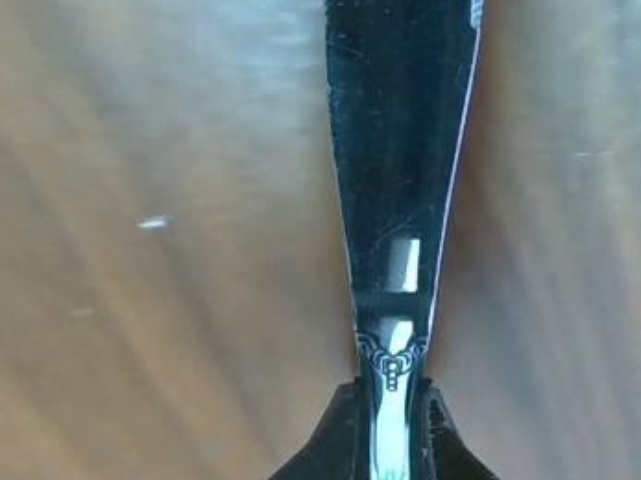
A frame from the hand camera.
* **how much farther point 333,307 is than point 396,215:** 32mm
* **closest between point 355,264 and point 126,340:** Point 355,264
* **camera range to point 490,26:** 106mm
* **d(point 333,307, point 490,26):** 61mm
* **point-to-point distance point 161,296–point 355,264:** 48mm
* **point 429,475 depth value:** 92mm
* **depth to point 161,296:** 147mm
* **Distance (point 396,215, point 126,340):** 73mm
